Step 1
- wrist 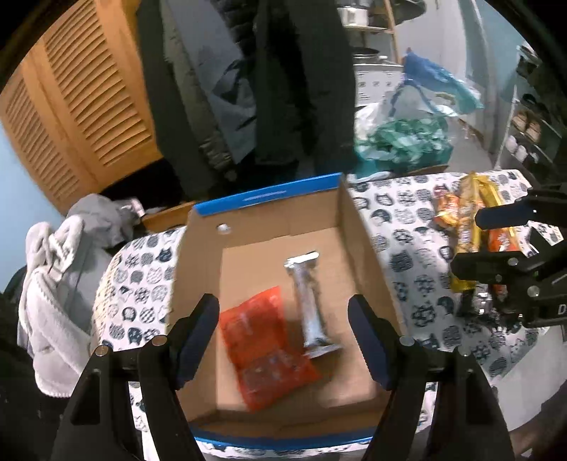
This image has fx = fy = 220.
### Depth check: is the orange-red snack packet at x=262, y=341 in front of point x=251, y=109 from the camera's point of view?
yes

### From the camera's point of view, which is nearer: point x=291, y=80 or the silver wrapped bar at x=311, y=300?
the silver wrapped bar at x=311, y=300

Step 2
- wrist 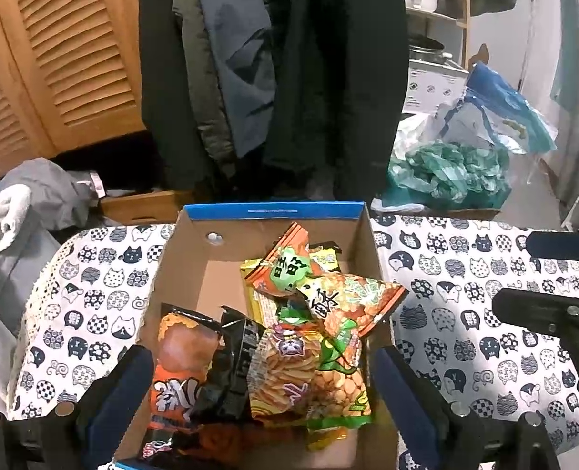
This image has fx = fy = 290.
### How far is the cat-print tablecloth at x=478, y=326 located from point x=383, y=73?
42.8cm

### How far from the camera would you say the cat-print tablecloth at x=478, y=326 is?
34.5cm

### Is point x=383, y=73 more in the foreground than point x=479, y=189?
yes

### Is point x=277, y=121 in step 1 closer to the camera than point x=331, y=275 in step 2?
no

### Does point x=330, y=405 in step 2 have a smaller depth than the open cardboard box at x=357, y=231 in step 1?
yes

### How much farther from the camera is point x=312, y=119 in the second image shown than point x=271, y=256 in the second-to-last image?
24.4cm

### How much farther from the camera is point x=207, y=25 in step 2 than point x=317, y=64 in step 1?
6.6cm

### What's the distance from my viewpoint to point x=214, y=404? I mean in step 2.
20.7cm

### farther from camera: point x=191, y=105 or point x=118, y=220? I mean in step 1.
point x=118, y=220

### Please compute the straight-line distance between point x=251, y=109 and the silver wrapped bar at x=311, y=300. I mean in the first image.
49.5cm

